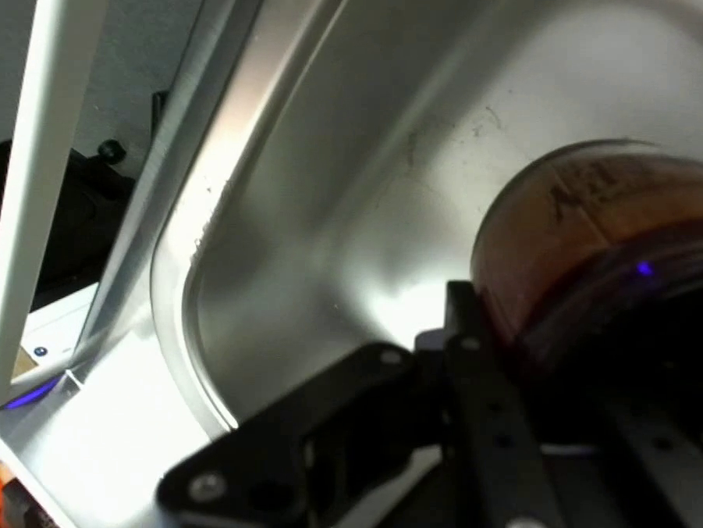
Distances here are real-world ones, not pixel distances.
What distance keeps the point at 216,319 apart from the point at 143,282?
0.157 ft

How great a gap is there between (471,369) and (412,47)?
231 millimetres

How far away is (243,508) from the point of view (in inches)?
3.27

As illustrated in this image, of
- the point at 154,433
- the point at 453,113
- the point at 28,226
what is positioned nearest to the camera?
the point at 28,226

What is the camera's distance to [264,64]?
9.41 inches

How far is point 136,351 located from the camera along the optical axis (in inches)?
14.97

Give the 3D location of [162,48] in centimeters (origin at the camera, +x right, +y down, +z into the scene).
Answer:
(-43.2, -49.5, 133.3)

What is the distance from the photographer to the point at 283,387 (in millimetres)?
378

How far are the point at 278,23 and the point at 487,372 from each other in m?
0.174

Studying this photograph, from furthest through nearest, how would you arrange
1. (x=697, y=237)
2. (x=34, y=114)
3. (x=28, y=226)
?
1. (x=28, y=226)
2. (x=34, y=114)
3. (x=697, y=237)

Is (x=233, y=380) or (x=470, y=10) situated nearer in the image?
(x=470, y=10)

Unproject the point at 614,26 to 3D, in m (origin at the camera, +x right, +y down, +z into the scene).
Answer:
(0.136, -0.123, 0.293)

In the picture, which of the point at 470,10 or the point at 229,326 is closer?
the point at 470,10

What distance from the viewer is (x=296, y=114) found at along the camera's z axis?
26.8 centimetres

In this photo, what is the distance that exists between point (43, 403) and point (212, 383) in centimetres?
16.4

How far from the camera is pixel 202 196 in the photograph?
28.6cm

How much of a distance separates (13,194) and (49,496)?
0.732 ft

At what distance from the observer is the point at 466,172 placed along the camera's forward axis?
14.16 inches

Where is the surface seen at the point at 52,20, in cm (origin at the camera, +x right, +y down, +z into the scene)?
(-10.7, -8.7, 21.0)

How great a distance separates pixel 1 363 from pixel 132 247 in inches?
4.62

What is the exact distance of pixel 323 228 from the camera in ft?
1.274

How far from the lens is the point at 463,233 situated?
0.381 m

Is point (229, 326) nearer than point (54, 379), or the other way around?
point (229, 326)
